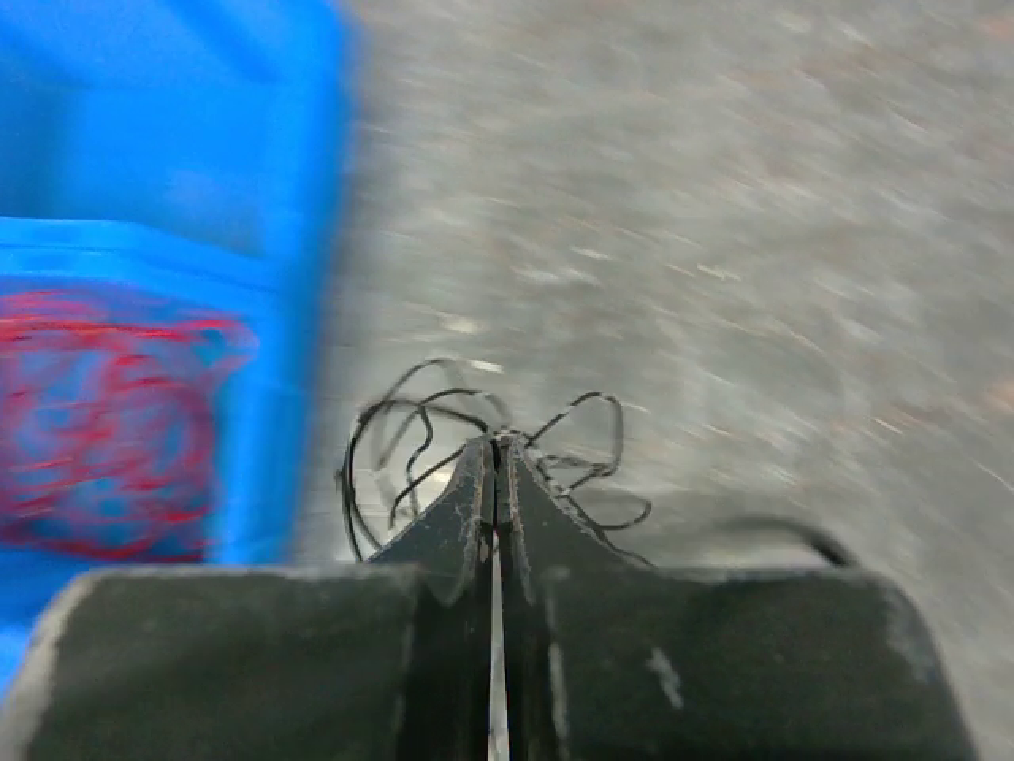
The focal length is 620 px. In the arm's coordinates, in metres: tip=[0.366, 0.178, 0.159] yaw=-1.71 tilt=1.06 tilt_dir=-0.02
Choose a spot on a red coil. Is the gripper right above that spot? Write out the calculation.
Red coil: pixel (138, 435)
Spot straight below the gripper: (562, 471)
Error right in the image ≈ -0.234 m
Error up in the image ≈ 0.022 m
Image right, in the arm's axes = (cos(yaw), sin(yaw)) = (cos(-1.71), sin(-1.71)) = (-0.139, -0.990)
Image up, in the arm's axes = (-sin(yaw), cos(yaw)) = (0.990, -0.139)
Move = error right × image right + error up × image up = -0.234 × (-0.139, -0.990) + 0.022 × (0.990, -0.139) = (0.054, 0.229) m
Target = tip + move = (0.366, 0.178) + (0.054, 0.229) = (0.420, 0.407) m
Length of the move = √(0.054² + 0.229²) = 0.235 m
Lined up (within 0.02 m)? 0.235 ≥ 0.02, so no
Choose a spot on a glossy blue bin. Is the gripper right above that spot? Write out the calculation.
Glossy blue bin: pixel (178, 130)
Spot straight below the gripper: (562, 471)
Error right in the image ≈ -0.225 m
Error up in the image ≈ 0.203 m
Image right, in the arm's axes = (cos(yaw), sin(yaw)) = (cos(-1.71), sin(-1.71)) = (-0.139, -0.990)
Image up, in the arm's axes = (-sin(yaw), cos(yaw)) = (0.990, -0.139)
Move = error right × image right + error up × image up = -0.225 × (-0.139, -0.990) + 0.203 × (0.990, -0.139) = (0.232, 0.195) m
Target = tip + move = (0.366, 0.178) + (0.232, 0.195) = (0.598, 0.373) m
Length of the move = √(0.232² + 0.195²) = 0.303 m
Lined up (within 0.02 m)? 0.303 ≥ 0.02, so no
